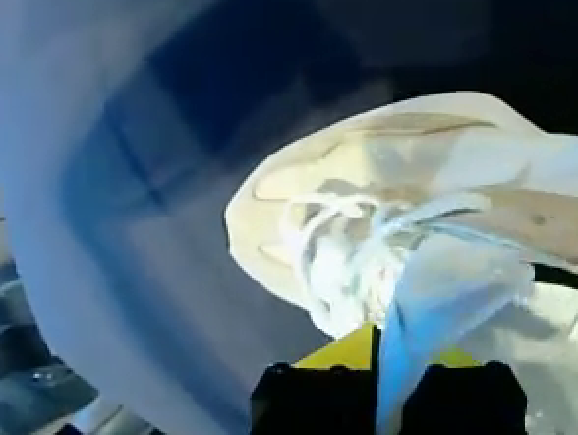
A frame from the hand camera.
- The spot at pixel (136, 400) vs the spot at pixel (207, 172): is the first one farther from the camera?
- Yes
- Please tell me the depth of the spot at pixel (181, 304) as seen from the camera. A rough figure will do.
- ~0.36 meters
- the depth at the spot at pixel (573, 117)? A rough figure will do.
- ~0.15 meters
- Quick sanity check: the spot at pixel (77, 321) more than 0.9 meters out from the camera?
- No
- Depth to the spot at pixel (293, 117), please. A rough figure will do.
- ~0.23 meters
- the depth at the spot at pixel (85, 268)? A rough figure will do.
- ~0.45 meters
